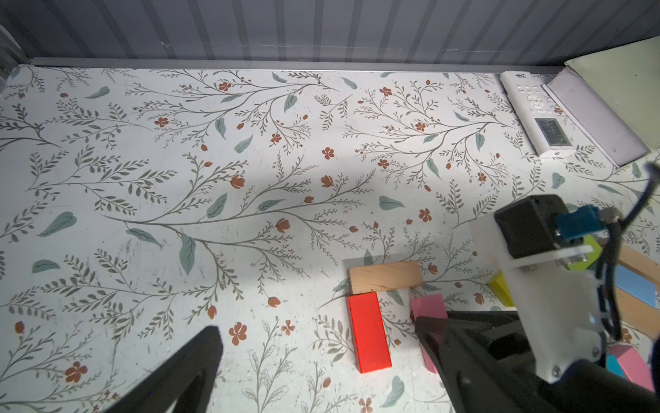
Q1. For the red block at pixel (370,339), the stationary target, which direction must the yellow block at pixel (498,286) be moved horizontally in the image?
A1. left

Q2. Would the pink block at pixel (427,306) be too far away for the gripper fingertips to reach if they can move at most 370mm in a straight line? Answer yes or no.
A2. no

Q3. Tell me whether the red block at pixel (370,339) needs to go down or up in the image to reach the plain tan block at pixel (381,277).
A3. up

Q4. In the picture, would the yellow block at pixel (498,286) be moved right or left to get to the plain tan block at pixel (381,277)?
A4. left

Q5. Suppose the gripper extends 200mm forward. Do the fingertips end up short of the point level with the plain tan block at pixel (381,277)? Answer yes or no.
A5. no

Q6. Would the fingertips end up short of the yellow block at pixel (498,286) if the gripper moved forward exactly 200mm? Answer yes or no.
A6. no

